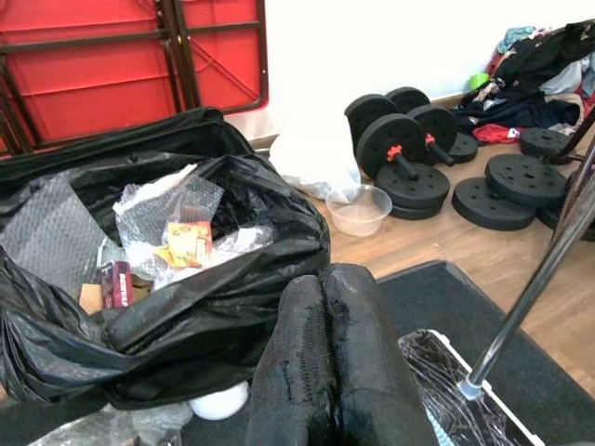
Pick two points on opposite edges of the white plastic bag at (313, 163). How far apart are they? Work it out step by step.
True size: about 22.4 cm
Edge pixels: (303, 117), (321, 198)
Apparent size = sqrt((321 - 303)^2 + (198 - 117)^2) = 83 px
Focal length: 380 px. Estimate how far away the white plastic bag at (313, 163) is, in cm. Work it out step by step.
Depth = focal length * true size / apparent size = 380 * 22.4 / 83 = 102.6 cm
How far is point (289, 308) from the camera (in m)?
0.080
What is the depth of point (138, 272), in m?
0.621
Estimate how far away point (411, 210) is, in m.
0.980
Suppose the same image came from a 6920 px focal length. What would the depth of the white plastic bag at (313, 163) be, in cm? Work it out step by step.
Depth = focal length * true size / apparent size = 6920 * 22.4 / 83 = 1867.6 cm
